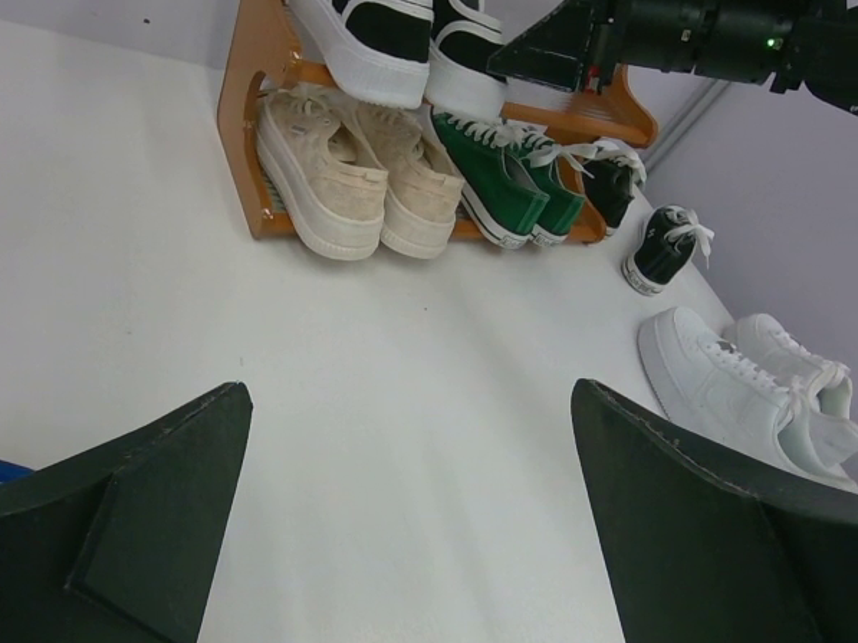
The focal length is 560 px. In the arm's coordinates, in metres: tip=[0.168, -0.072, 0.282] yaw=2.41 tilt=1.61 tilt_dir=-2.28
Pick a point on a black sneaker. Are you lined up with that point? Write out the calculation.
Black sneaker: at (371, 23)
Where the gripper would land if it went straight down: (228, 635)
Error right in the image ~ -0.017 m, ignoring height (the point only appears right of the landing spot because of the viewpoint)
Error up in the image ~ 0.361 m
Image right, in the arm's axes = (cos(yaw), sin(yaw)) = (cos(2.41), sin(2.41)) = (-0.744, 0.668)
Image up, in the arm's axes = (-sin(yaw), cos(yaw)) = (-0.668, -0.744)
Move = error right * image right + error up * image up = -0.017 * (-0.744, 0.668) + 0.361 * (-0.668, -0.744) = (-0.229, -0.280) m
New position = tip + move = (0.168, -0.072) + (-0.229, -0.280) = (-0.061, -0.352) m
Length of the move = sqrt((-0.229)**2 + (-0.280)**2) = 0.362 m
Lined up (within 0.02 m)? 0.362 >= 0.02, so no
